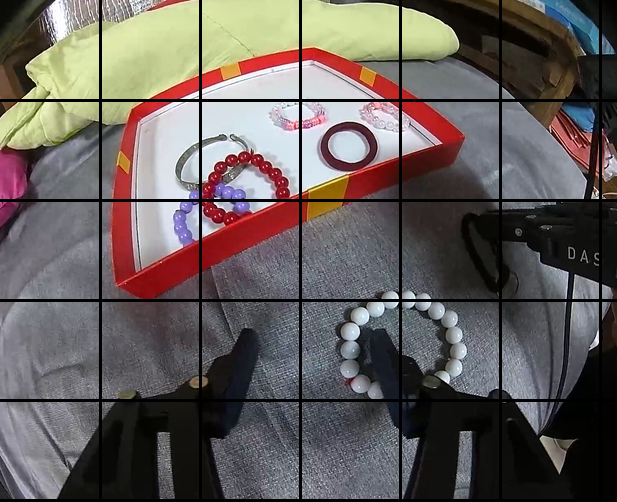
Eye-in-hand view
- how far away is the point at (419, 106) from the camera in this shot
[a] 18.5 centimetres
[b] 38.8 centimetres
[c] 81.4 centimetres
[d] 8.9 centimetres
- [a]
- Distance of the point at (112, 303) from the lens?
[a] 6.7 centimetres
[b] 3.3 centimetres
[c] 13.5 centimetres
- [c]
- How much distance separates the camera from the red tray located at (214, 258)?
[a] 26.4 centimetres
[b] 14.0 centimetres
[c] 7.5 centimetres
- [b]
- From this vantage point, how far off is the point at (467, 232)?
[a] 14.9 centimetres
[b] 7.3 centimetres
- [a]
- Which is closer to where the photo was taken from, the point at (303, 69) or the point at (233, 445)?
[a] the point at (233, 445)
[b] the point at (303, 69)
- [a]
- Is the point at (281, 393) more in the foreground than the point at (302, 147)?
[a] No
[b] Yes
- [b]
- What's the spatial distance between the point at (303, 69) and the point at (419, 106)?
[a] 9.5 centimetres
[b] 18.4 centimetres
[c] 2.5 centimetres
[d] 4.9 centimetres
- [b]
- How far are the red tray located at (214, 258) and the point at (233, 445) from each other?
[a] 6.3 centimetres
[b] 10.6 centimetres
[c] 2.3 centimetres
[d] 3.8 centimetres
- [b]
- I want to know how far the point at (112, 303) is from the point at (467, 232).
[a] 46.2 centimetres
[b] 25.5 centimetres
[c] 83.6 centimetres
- [b]
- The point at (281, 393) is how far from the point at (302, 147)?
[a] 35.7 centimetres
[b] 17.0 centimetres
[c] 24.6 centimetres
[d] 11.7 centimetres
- [b]
